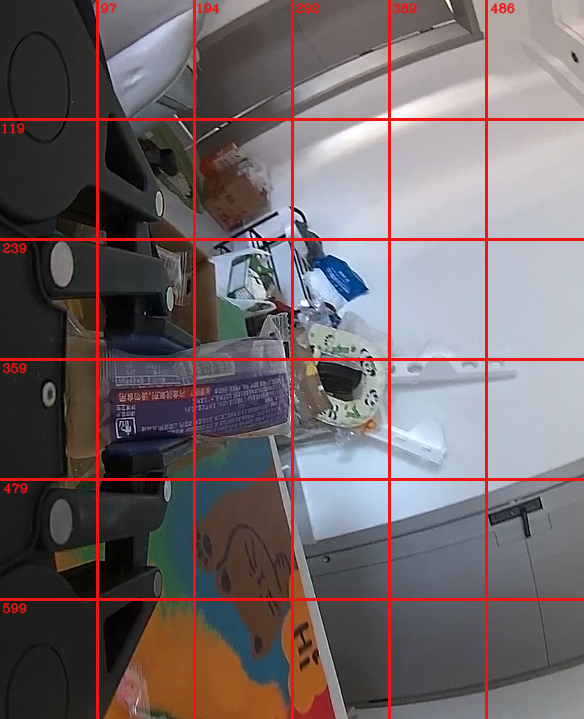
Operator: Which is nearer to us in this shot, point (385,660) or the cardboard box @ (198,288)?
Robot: The nearer to the camera, of point (385,660) and the cardboard box @ (198,288), is the cardboard box @ (198,288).
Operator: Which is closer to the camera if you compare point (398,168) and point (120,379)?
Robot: Of point (398,168) and point (120,379), the camera is closer to point (120,379).
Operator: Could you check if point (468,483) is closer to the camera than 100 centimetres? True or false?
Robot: False
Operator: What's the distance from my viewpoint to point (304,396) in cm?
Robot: The distance from the camera to point (304,396) is 171 centimetres.
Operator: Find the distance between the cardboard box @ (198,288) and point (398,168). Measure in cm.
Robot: The distance of the cardboard box @ (198,288) from point (398,168) is about 223 centimetres.
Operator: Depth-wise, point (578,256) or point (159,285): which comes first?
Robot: Between point (578,256) and point (159,285), the one closer to the camera is point (159,285).
